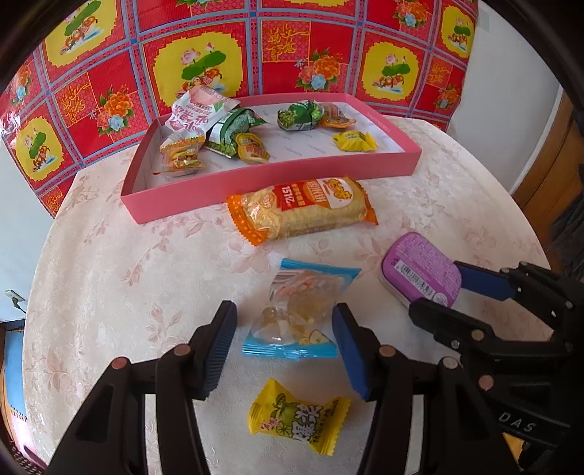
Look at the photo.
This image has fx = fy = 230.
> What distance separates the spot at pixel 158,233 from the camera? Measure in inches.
Maybe 6.2 in.
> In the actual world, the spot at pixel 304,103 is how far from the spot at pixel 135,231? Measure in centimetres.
Looks like 22.5 cm.
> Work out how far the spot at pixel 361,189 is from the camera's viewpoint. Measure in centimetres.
Roughly 15.8 cm.
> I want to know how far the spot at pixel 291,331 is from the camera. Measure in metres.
The depth is 0.103 m.
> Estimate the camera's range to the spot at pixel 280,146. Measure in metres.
0.221 m or so.
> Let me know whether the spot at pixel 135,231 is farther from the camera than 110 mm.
Yep.
